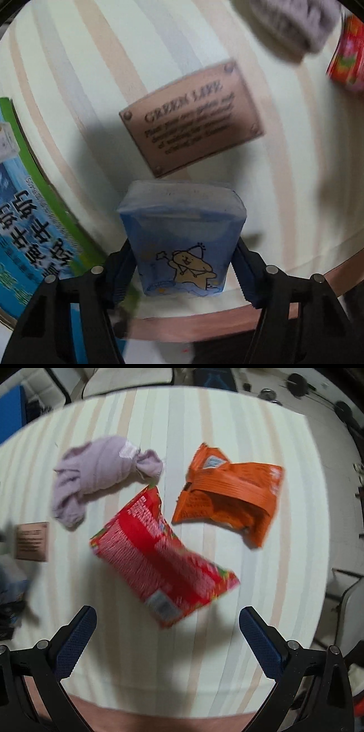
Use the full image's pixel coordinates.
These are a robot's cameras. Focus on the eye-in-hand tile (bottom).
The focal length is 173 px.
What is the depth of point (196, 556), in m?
0.137
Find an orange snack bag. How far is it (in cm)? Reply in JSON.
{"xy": [230, 494], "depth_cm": 11.2}
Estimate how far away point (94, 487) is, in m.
0.129
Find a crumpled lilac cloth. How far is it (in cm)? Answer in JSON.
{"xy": [96, 474], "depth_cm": 11.7}
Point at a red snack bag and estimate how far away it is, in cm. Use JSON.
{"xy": [157, 558], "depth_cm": 13.0}
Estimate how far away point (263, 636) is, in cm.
7.0
